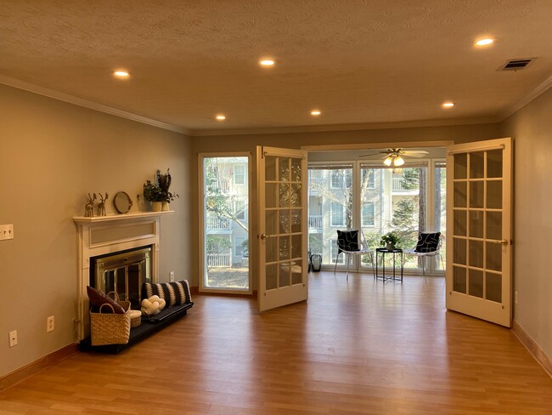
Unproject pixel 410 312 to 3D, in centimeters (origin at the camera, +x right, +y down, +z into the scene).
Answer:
(166, 129, 516)

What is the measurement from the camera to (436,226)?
25.3 ft

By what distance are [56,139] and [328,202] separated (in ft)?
18.1

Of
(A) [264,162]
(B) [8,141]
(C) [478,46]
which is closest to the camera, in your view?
(C) [478,46]

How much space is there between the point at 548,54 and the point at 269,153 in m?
3.07

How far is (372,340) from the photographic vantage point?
13.6 ft

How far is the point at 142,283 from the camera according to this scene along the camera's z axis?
4883 mm

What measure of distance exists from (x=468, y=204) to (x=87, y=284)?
4195 millimetres

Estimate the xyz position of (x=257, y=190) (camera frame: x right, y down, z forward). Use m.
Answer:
(-0.22, -0.20, 5.07)

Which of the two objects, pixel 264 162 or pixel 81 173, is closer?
pixel 81 173

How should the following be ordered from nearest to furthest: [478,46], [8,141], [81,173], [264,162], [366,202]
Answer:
[478,46] < [8,141] < [81,173] < [264,162] < [366,202]

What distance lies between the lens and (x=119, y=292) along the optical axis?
4496 mm

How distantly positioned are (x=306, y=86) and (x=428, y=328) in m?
2.87

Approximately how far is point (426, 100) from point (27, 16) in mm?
3393

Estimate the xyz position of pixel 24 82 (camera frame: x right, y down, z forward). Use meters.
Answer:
(-1.97, -0.98, 3.27)

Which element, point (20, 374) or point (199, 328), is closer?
point (20, 374)

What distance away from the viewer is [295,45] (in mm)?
2531

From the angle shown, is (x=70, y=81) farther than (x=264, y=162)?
No

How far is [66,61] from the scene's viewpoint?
2816 millimetres

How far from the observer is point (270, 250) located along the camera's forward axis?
17.4ft

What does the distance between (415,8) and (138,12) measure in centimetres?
135

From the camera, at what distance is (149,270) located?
5.05m

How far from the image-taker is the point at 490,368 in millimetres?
3449
